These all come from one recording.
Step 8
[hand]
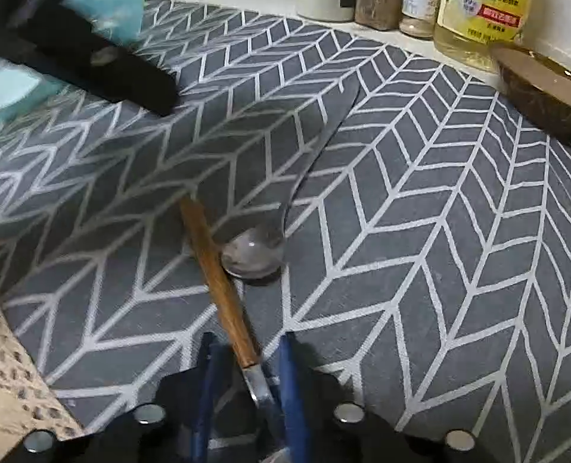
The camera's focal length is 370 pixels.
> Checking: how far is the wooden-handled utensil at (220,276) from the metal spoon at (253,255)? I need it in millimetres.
Straight line: 16 mm.
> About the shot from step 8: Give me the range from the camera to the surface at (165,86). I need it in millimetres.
It's roughly 108 mm from the lens.
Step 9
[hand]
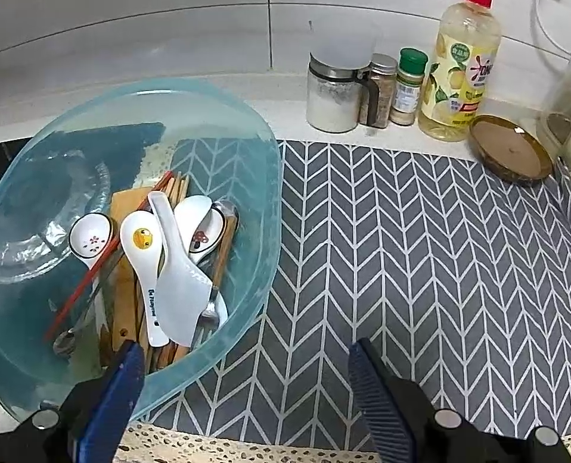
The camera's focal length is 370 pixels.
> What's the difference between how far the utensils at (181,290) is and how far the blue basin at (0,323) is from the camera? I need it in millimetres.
I'd say 98 mm.
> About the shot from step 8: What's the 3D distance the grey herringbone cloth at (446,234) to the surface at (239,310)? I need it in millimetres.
I'd say 106 mm.
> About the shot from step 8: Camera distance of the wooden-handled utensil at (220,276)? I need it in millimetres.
The wooden-handled utensil at (220,276) sits about 142 mm away.
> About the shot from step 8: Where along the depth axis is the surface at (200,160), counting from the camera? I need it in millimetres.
About 195 mm.
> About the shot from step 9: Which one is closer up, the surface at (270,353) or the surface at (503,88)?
It looks like the surface at (270,353) is nearer.
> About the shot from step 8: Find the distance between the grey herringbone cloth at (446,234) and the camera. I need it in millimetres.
Roughly 167 mm from the viewpoint.
